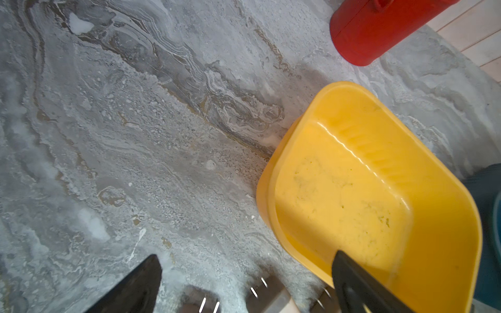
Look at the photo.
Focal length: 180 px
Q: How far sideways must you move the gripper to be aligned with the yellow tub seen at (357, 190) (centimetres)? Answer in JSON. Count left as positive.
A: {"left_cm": -14.6}
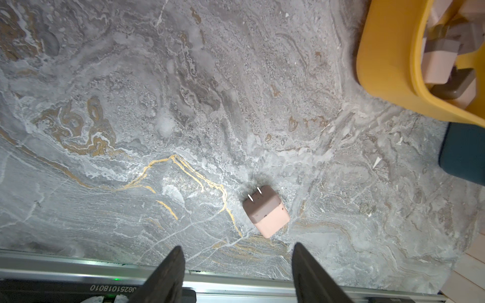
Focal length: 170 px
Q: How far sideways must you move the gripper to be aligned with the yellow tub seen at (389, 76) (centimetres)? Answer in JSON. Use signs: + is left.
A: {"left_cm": -14.0}
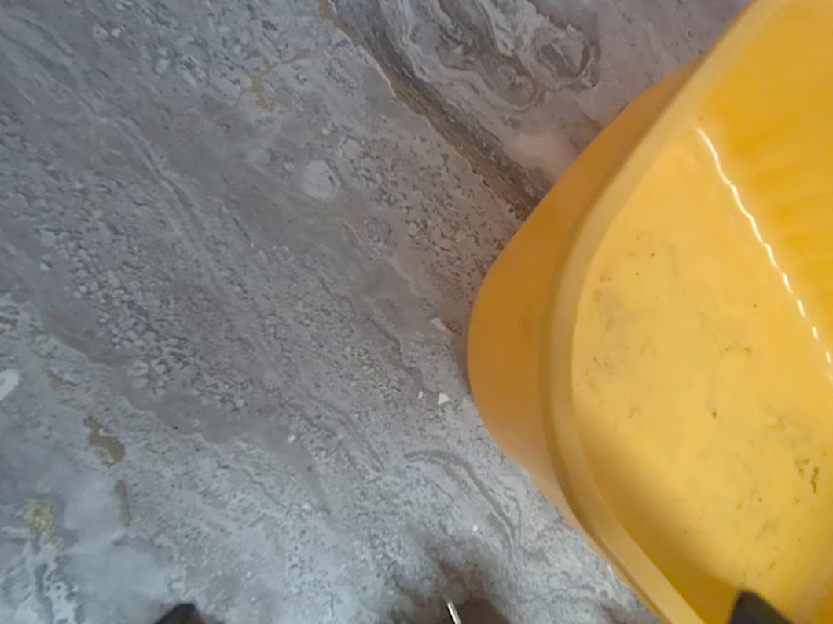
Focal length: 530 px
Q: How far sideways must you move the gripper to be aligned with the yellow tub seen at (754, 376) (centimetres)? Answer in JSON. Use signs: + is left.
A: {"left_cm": -12.1}
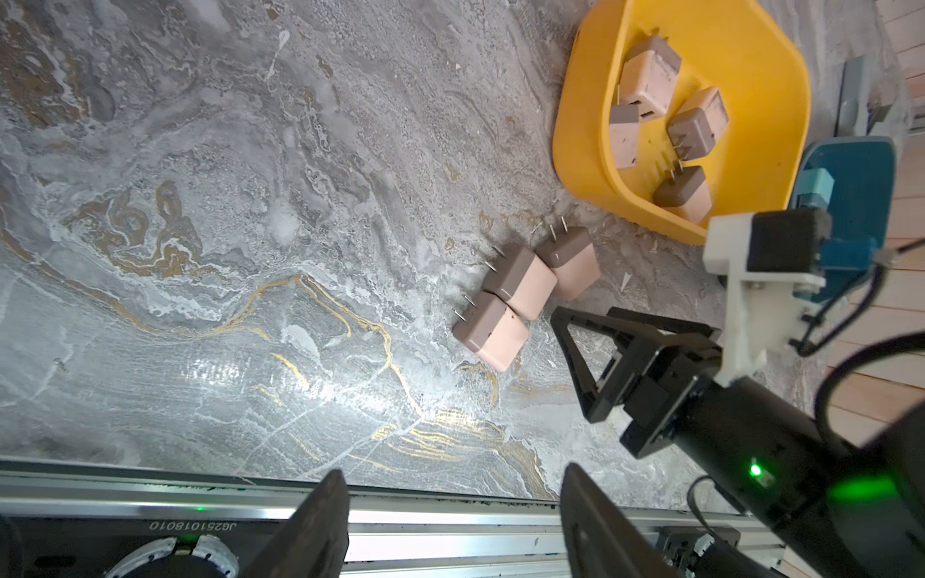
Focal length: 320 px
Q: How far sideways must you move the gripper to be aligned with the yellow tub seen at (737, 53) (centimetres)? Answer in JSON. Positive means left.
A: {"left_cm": -23.8}
